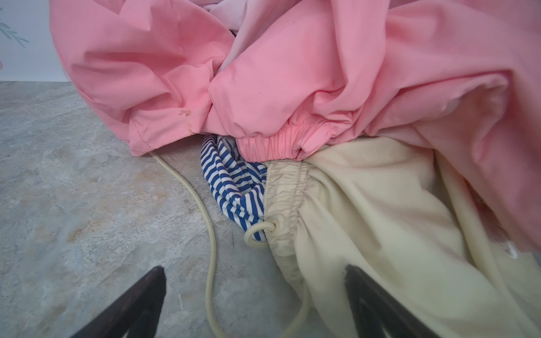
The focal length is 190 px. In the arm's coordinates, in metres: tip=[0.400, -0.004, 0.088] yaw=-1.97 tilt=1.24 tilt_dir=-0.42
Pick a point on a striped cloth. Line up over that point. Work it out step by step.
Striped cloth: pixel (241, 184)
Where the gripper would land: (249, 309)
Gap right in the image ≈ -0.011 m
Gap up in the image ≈ 0.094 m
Image right, in the arm's axes = (cos(yaw), sin(yaw)) = (cos(-1.97), sin(-1.97)) = (-0.389, -0.921)
Image up, in the arm's axes = (-sin(yaw), cos(yaw)) = (0.921, -0.389)
Move = gap right × image right + gap up × image up = -0.011 × (-0.389, -0.921) + 0.094 × (0.921, -0.389) = (0.091, -0.026) m
Target = tip + move = (0.400, -0.004) + (0.091, -0.026) = (0.491, -0.030) m
Distance to move = √(0.091² + (-0.026)²) = 0.095 m
Already lined up (within 0.02 m)? 0.095 ≥ 0.02, so no
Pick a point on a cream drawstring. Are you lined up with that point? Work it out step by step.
Cream drawstring: pixel (265, 226)
Where the gripper would land: (249, 309)
Gap right in the image ≈ 0.009 m
Gap up in the image ≈ 0.040 m
Image right, in the arm's axes = (cos(yaw), sin(yaw)) = (cos(-1.97), sin(-1.97)) = (-0.389, -0.921)
Image up, in the arm's axes = (-sin(yaw), cos(yaw)) = (0.921, -0.389)
Move = gap right × image right + gap up × image up = 0.009 × (-0.389, -0.921) + 0.040 × (0.921, -0.389) = (0.033, -0.024) m
Target = tip + move = (0.400, -0.004) + (0.033, -0.024) = (0.433, -0.028) m
Distance to move = √(0.033² + (-0.024)²) = 0.041 m
Lined up (within 0.02 m)? 0.041 ≥ 0.02, so no
